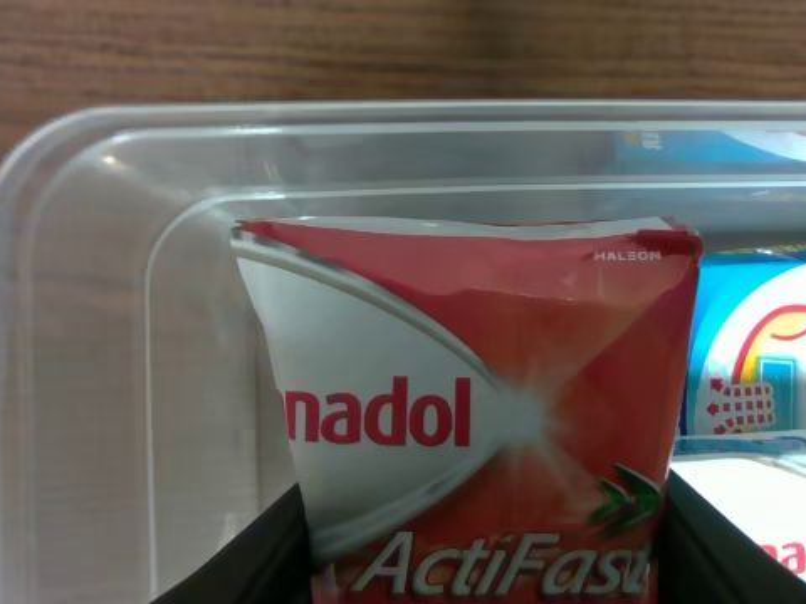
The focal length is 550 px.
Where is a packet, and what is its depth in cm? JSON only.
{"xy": [479, 343], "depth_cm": 7.1}
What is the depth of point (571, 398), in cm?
7.2
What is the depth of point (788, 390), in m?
0.16
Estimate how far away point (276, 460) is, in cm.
17.4
